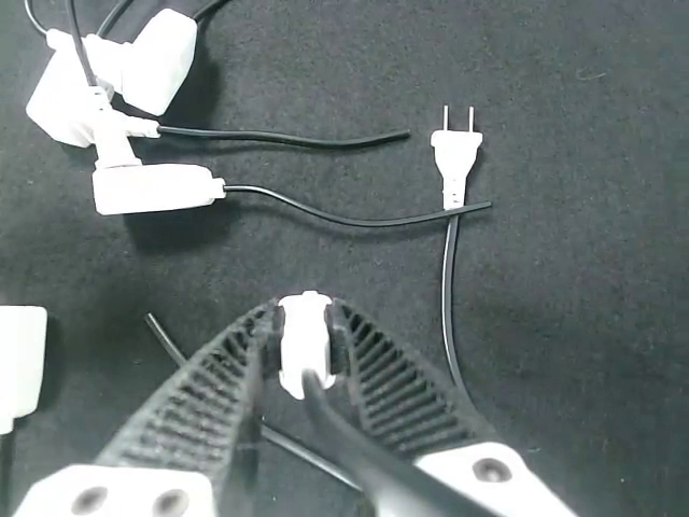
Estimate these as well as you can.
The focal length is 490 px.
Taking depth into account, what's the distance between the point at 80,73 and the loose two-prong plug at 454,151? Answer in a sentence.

The vector from the point at 80,73 to the loose two-prong plug at 454,151 has a length of 0.188m.

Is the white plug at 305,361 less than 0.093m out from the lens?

No

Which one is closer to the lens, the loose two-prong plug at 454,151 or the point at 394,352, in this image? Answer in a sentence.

Depth-wise, of the loose two-prong plug at 454,151 and the point at 394,352, the nearer is the point at 394,352.

